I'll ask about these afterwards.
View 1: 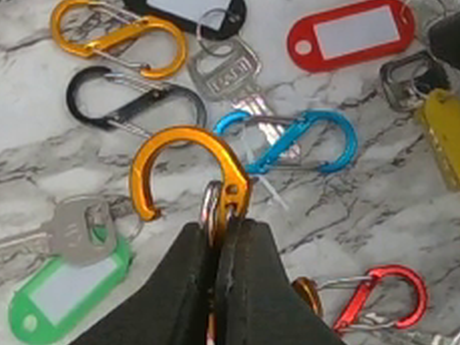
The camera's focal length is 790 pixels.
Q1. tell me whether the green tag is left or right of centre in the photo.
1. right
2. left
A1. 2.

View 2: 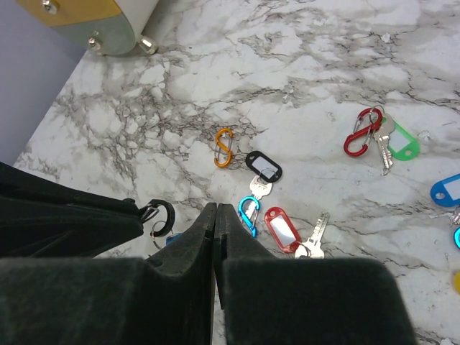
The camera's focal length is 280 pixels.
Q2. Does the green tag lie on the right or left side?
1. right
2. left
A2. 1.

